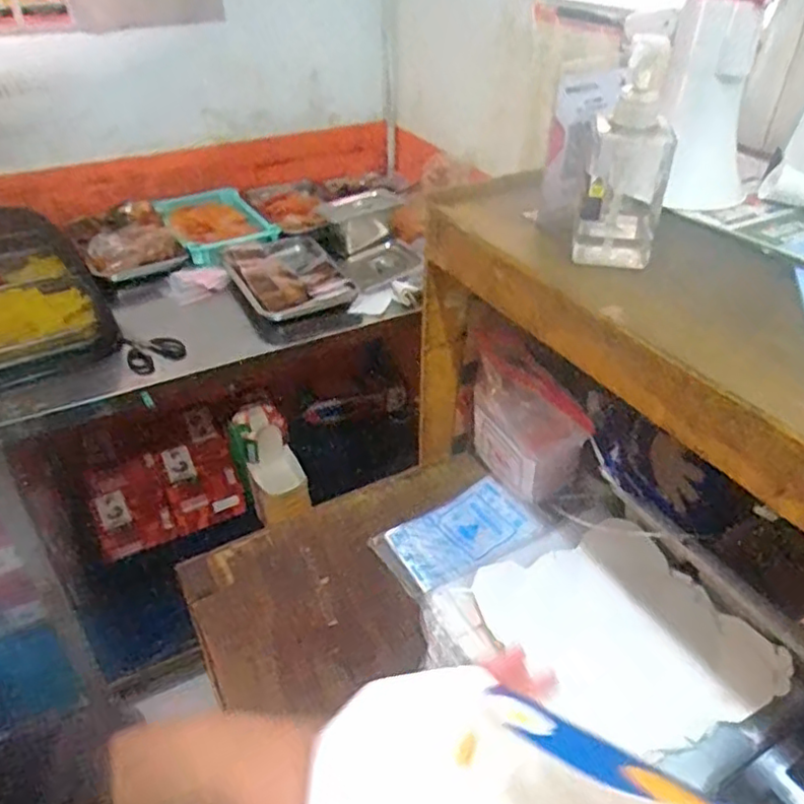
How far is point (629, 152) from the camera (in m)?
0.55
